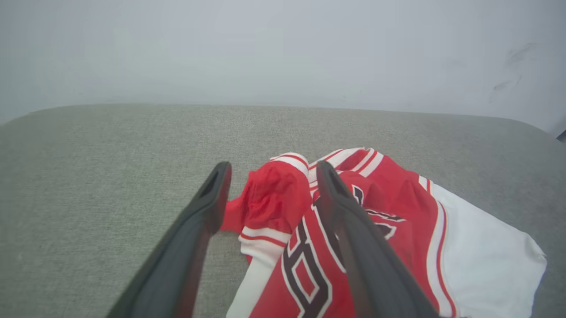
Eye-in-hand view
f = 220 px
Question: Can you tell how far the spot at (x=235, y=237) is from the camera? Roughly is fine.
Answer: about 195 millimetres

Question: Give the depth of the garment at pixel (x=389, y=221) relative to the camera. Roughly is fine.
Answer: about 156 millimetres

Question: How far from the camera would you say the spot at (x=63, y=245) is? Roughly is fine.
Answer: about 176 millimetres

